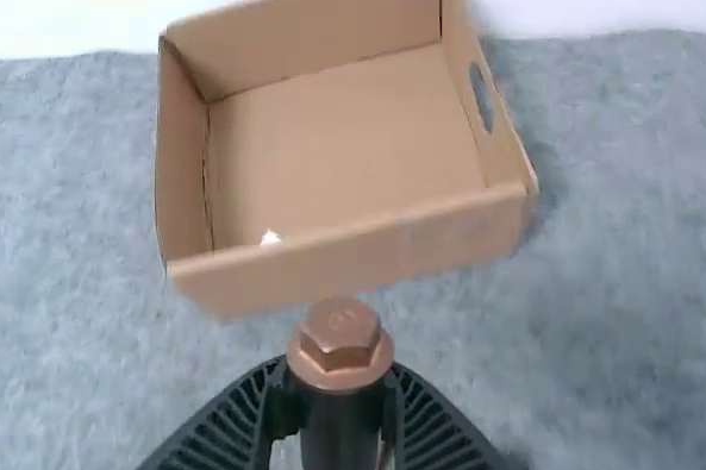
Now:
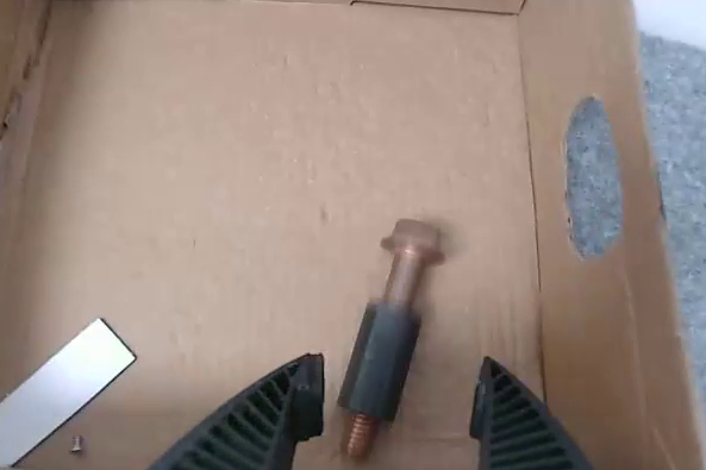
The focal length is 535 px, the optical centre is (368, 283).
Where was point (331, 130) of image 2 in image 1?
[366, 136]
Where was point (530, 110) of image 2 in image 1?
[466, 97]
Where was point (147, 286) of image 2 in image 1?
[292, 229]
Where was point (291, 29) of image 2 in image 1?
[334, 96]
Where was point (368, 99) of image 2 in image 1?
[381, 117]
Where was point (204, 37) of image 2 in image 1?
[292, 112]
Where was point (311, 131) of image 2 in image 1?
[356, 140]
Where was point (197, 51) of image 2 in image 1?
[290, 119]
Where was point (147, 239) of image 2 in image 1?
[287, 209]
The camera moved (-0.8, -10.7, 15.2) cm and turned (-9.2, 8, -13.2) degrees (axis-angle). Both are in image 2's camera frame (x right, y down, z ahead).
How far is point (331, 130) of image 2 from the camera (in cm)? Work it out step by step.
Match in image 1: (366, 136)
Lens distortion: small
Corrected for the turn = (366, 136) rotated by (9.2, -8, 13.2) degrees = (335, 33)
Shift in y = 33 - 130 = -97 px
Pixels from centre = 33 - 283 = -250 px
Depth = (focal length * move down - pixels from centre * move ahead) / shift = (535 * (-10.7) - (-250) * 15.2) / (-97) = (-5724.5 - (-3800)) / (-97) = -1924.5 / (-97) = 19.8 cm
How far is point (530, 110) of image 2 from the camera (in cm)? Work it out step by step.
Match in image 1: (466, 97)
Lens distortion: small
Corrected for the turn = (466, 97) rotated by (9.2, -8, 13.2) degrees = (446, 21)
Shift in y = 21 - 110 = -89 px
Pixels from centre = 21 - 283 = -262 px
Depth = (focal length * move down - pixels from centre * move ahead) / shift = (535 * (-10.7) - (-262) * 15.2) / (-89) = (-5724.5 - (-3982.4)) / (-89) = -1742.1 / (-89) = 19.6 cm
